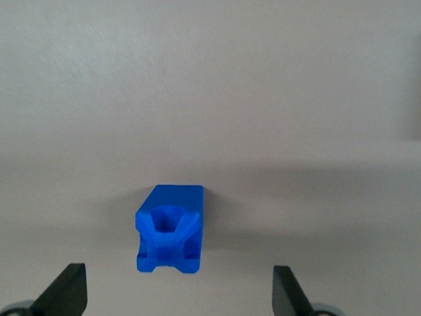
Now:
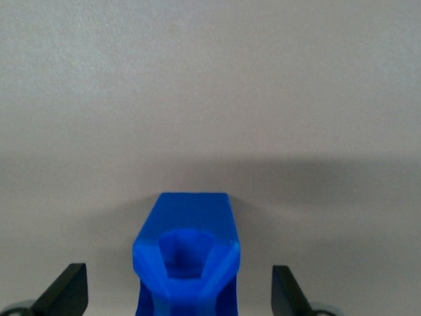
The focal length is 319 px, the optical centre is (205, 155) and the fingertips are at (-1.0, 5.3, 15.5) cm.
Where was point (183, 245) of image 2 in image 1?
[167, 215]
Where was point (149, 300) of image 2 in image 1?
[144, 245]
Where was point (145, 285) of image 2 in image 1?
[142, 236]
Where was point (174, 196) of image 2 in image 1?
[166, 187]
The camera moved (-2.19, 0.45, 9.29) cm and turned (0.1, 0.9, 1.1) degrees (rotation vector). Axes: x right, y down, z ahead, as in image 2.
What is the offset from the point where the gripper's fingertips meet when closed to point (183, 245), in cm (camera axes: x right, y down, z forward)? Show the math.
Match in image 1: (167, 215)
Lens distortion: small
Without the rotation = (167, 215) rotated by (-0.1, -0.9, -1.1) degrees = (163, 216)
Disparity in y = 216 - 245 = -29 px
Pixels from centre = 216 - 155 = 61 px
Depth = (focal length * move down - pixels from centre * move ahead) / disparity = (319 * 0.45 - 61 * 9.29) / (-29) = (143.55 - 566.69) / (-29) = -423.14 / (-29) = 14.6 cm
Right of the camera = (x - centre x) * depth / focal length = (183 - 205) * 14.6 / 319 = -1.0 cm
Down from the camera = (y - centre y) * depth / focal length = (245 - 155) * 14.6 / 319 = 4.1 cm
From the fingertips = (right, down, depth) - fingertips = (-1.0, 4.1, 14.6) - (-1.0, 5.3, 15.5) = (0.0, -1.2, -0.9) cm
If I closed now, would that point be between the fingertips? maybe
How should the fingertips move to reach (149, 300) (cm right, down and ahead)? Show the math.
Match in image 1: (144, 245)
Lens distortion: small
Without the rotation = (144, 245) rotated by (-0.1, -0.9, -1.1) degrees = (141, 247)
Disparity in y = 247 - 300 = -53 px
Pixels from centre = 247 - 155 = 92 px
Depth = (focal length * move down - pixels from centre * move ahead) / disparity = (319 * 0.45 - 92 * 9.29) / (-53) = (143.55 - 854.68) / (-53) = -711.13 / (-53) = 13.4 cm
Right of the camera = (x - centre x) * depth / focal length = (149 - 205) * 13.4 / 319 = -2.4 cm
Down from the camera = (y - centre y) * depth / focal length = (300 - 155) * 13.4 / 319 = 6.1 cm
From the fingertips = (right, down, depth) - fingertips = (-2.4, 6.1, 13.4) - (-1.0, 5.3, 15.5) = (-1.4, 0.8, -2.1) cm
If I closed now, would that point be between the fingertips? yes
